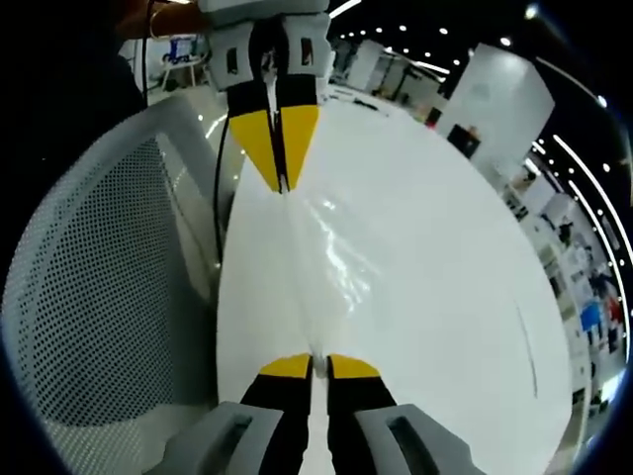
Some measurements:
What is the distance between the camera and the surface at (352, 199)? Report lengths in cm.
around 33.8 centimetres
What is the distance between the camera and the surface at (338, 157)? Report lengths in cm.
around 41.8 centimetres
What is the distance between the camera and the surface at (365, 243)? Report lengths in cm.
around 28.4 centimetres
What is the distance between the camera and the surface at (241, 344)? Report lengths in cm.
around 16.9 centimetres
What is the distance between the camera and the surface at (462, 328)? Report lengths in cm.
around 24.1 centimetres
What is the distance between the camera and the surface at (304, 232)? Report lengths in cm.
around 26.7 centimetres
